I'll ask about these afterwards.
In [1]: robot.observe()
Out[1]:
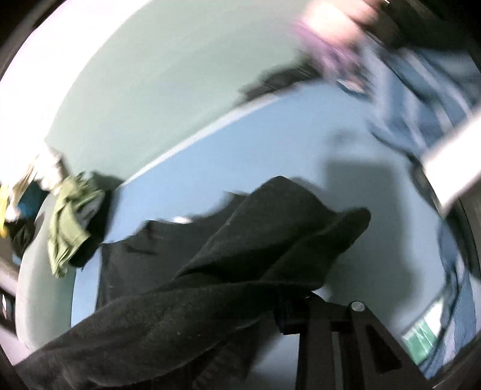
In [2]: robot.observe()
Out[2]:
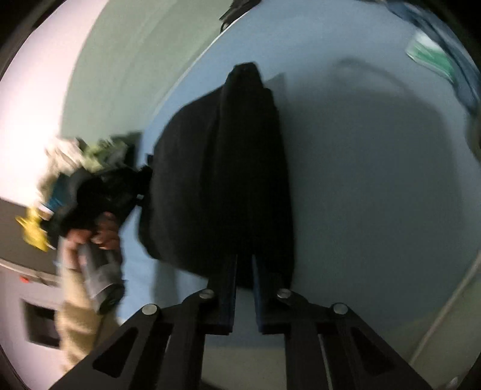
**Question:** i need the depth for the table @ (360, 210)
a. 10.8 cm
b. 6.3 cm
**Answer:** a.

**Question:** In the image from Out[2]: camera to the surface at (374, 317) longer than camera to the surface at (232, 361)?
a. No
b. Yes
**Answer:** a.

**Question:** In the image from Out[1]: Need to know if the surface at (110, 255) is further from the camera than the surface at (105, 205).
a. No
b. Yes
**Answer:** a.

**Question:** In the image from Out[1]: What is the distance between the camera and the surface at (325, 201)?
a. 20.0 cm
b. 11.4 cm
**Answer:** a.

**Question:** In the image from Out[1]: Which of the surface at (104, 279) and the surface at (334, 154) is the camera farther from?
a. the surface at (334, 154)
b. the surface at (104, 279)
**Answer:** b.

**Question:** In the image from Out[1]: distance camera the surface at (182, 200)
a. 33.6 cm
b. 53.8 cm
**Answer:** a.

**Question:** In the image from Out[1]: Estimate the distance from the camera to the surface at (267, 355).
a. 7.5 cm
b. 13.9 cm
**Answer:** b.

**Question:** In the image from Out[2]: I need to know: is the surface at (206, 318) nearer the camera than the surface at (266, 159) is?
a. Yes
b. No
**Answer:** a.

